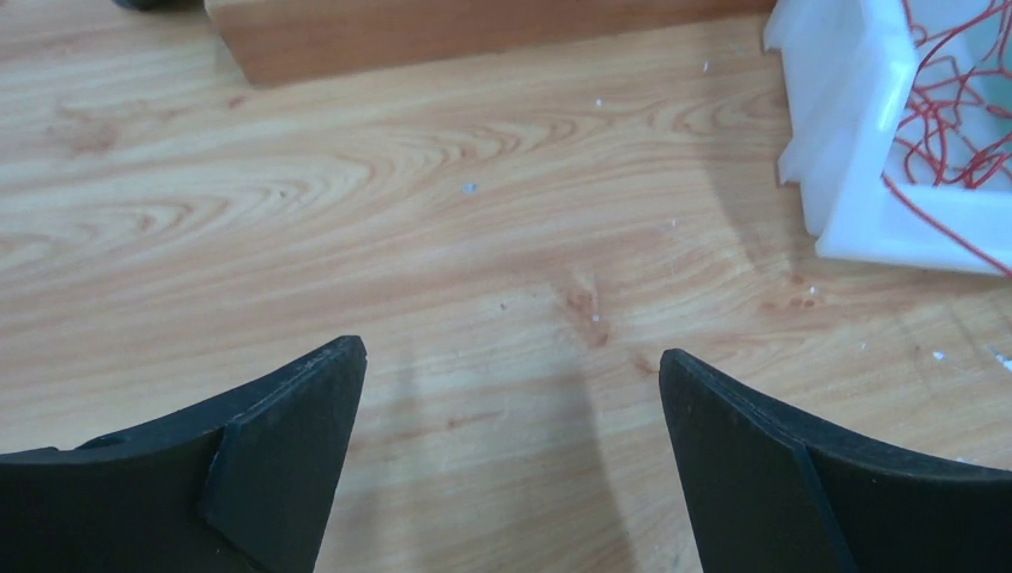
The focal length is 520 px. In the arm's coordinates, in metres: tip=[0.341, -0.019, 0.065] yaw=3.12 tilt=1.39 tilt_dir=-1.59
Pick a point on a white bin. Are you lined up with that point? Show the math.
White bin: at (841, 41)
Going straight down, the gripper lands at: (519, 408)
Error right in the picture ≈ 0.128 m
Error up in the picture ≈ 0.131 m
Picture right, in the arm's axes = (cos(yaw), sin(yaw)) = (cos(3.12), sin(3.12)) = (-1.000, 0.022)
Picture up, in the arm's axes = (-sin(yaw), cos(yaw)) = (-0.022, -1.000)
Move = error right · picture right + error up · picture up = 0.128 · (-1.000, 0.022) + 0.131 · (-0.022, -1.000) = (-0.131, -0.128) m
Goal = tip + move = (0.341, -0.019) + (-0.131, -0.128) = (0.210, -0.147) m
Length of the move = √((-0.131)² + (-0.128)²) = 0.183 m
Lined up (within 0.02 m)? 0.183 ≥ 0.02, so no
